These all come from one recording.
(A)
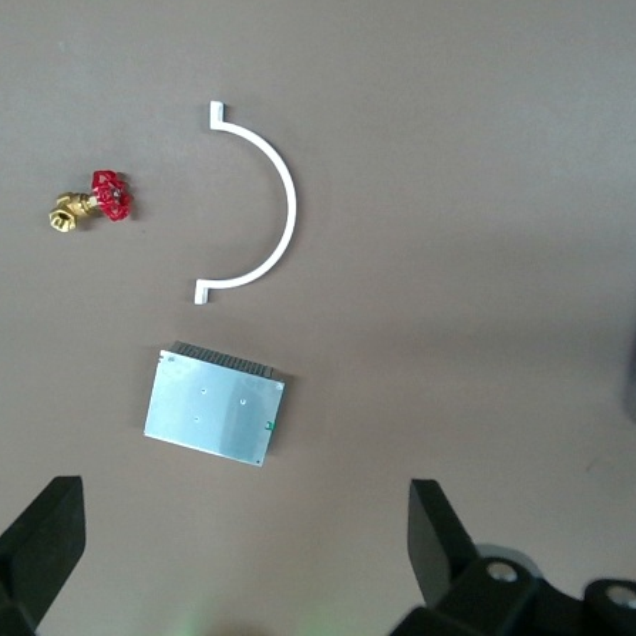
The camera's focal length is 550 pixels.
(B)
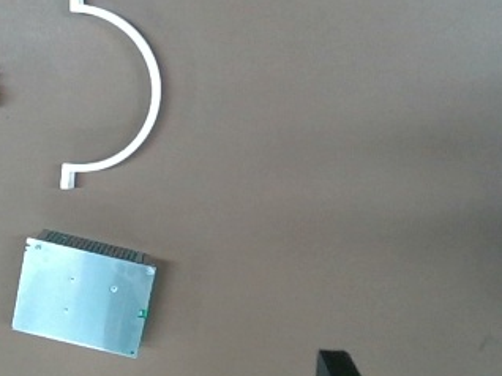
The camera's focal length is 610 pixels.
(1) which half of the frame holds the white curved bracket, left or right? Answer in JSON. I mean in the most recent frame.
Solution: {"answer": "left"}
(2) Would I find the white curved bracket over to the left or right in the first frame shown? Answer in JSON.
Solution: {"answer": "left"}
